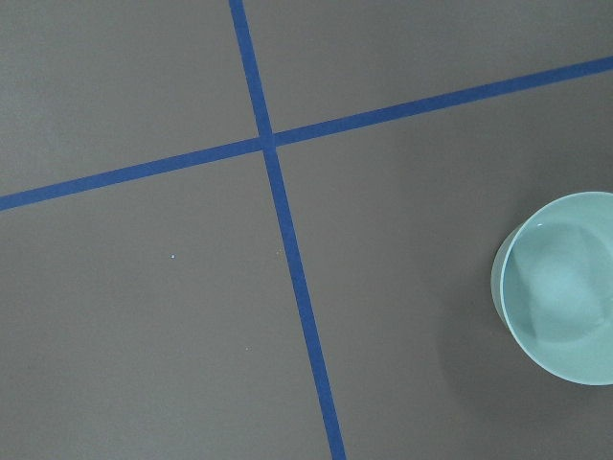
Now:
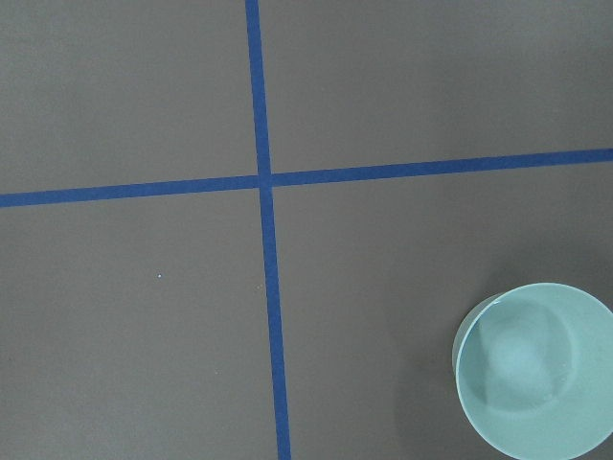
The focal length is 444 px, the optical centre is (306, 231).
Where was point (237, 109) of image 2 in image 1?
[228, 73]
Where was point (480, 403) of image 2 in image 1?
[531, 339]
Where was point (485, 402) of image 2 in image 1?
[535, 337]
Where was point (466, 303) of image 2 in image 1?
[497, 236]
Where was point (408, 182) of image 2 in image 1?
[416, 120]
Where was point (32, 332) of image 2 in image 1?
[48, 335]
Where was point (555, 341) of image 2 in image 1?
[596, 261]
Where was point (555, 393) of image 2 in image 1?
[605, 316]
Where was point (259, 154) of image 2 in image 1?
[257, 115]
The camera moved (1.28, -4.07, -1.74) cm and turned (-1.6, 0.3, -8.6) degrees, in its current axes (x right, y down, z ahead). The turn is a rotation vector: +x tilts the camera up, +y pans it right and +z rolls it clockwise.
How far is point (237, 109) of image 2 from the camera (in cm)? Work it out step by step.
In image 1: (228, 73)
Lens distortion: small
Corrected for the turn = (228, 73) rotated by (1.6, -0.3, 8.6) degrees = (250, 49)
Shift in y = 49 - 109 = -60 px
Pixels from centre = 49 - 231 = -182 px
Depth = (focal length · move down - pixels from centre · move ahead) / shift = (444 · (-4.07) - (-182) · (-1.74)) / (-60) = (-1807.08 - 316.68) / (-60) = -2123.76 / (-60) = 35.4 cm
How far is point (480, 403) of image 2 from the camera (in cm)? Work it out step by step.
In image 1: (531, 339)
Lens distortion: small
Corrected for the turn = (531, 339) rotated by (1.6, -0.3, 8.6) degrees = (509, 358)
Shift in y = 358 - 403 = -45 px
Pixels from centre = 358 - 231 = 127 px
Depth = (focal length · move down - pixels from centre · move ahead) / shift = (444 · (-4.07) - 127 · (-1.74)) / (-45) = (-1807.08 - (-220.98)) / (-45) = -1586.1 / (-45) = 35.2 cm
